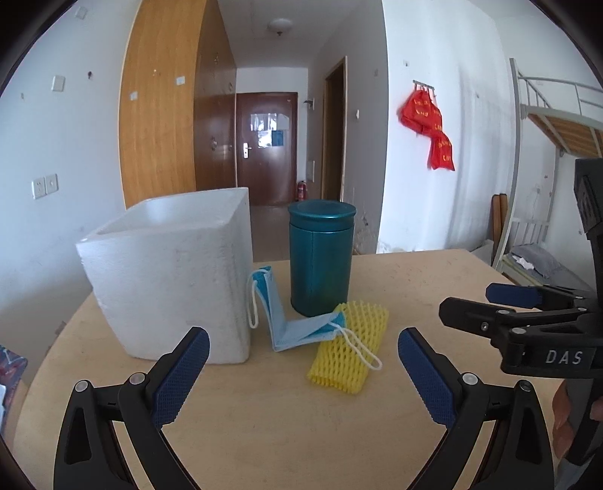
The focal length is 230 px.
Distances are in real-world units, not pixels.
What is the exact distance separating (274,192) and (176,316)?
3861 millimetres

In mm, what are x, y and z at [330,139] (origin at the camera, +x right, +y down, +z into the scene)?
(339, -1512, 2557)

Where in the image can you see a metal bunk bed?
(568, 117)

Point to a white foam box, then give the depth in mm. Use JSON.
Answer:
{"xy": [169, 279], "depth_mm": 173}

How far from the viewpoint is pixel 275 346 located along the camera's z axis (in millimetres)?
254

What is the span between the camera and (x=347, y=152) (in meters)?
1.99

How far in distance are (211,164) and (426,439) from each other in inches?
84.20

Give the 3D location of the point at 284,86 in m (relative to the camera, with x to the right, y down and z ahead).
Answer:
(-0.303, -2.893, 3.018)

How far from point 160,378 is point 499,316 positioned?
0.498ft

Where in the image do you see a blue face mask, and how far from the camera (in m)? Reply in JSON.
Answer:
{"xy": [290, 324], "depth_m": 0.279}

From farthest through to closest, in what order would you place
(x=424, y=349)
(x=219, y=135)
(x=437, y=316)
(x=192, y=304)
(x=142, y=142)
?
(x=219, y=135) → (x=142, y=142) → (x=437, y=316) → (x=192, y=304) → (x=424, y=349)

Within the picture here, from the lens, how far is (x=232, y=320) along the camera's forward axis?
0.662 ft

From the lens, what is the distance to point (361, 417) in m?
0.18

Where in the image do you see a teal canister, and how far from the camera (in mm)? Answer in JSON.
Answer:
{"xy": [320, 260], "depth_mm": 274}

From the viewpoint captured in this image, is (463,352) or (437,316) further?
(437,316)

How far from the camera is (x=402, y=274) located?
414mm

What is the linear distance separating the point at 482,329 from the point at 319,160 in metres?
3.13

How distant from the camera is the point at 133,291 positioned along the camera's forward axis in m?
0.17

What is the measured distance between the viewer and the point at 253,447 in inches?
5.82

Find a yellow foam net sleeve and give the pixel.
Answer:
[348, 352]

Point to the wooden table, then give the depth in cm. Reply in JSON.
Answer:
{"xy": [282, 422], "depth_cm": 17.4}

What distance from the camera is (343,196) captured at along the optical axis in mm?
2229

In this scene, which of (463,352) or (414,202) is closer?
(463,352)
